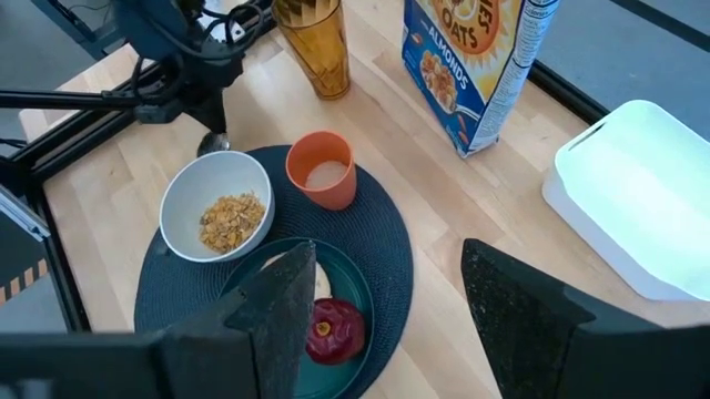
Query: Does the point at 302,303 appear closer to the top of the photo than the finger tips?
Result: No.
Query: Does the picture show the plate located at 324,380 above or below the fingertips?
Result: Below.
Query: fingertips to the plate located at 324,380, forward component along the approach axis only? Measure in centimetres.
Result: 21.6 centimetres.
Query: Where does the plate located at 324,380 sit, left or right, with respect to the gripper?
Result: Left.
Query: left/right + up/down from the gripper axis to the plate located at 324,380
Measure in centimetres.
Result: Left: 4.5 centimetres and down: 28.3 centimetres.
